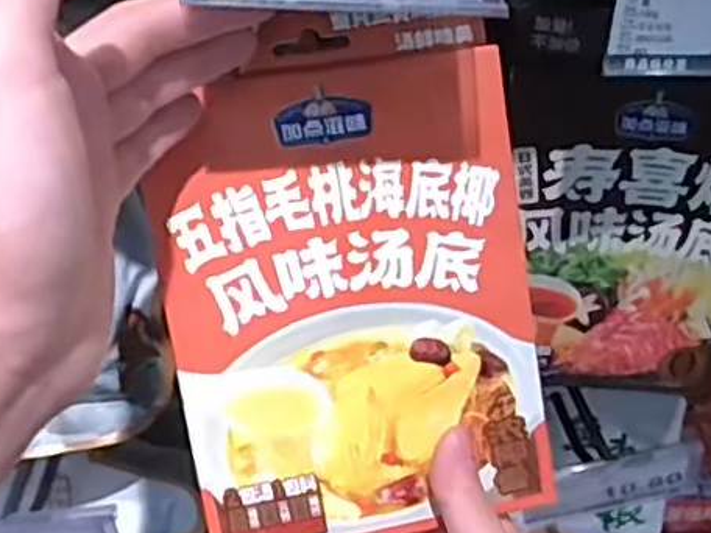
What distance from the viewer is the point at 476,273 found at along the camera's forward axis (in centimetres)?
34.5

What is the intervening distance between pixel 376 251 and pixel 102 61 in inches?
4.89

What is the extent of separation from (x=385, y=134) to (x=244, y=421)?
0.407 feet

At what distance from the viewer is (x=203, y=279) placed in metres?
0.34

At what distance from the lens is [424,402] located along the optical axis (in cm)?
35.3

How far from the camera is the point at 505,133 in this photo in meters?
0.34

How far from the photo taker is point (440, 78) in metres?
0.34

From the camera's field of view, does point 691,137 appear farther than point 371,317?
Yes

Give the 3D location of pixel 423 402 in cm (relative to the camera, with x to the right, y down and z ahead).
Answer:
(2.8, 5.5, 35.3)

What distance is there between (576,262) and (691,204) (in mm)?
64

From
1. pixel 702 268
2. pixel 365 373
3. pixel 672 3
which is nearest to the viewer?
pixel 672 3

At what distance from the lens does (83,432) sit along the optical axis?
1.598ft

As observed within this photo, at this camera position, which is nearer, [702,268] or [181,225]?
[181,225]

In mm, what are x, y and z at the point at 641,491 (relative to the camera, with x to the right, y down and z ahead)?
(162, 127, 478)

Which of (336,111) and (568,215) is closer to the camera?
(336,111)

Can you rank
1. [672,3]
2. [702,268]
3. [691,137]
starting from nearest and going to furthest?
[672,3] < [691,137] < [702,268]

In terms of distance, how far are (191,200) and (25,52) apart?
0.471 ft

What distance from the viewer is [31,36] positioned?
19.7cm

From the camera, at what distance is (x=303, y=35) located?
347 mm

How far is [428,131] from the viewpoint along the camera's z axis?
337mm

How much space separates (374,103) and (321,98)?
0.02 m

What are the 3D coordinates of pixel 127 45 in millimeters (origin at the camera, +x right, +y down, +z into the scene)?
(-66, -65, 268)

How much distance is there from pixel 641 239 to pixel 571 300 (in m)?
0.05
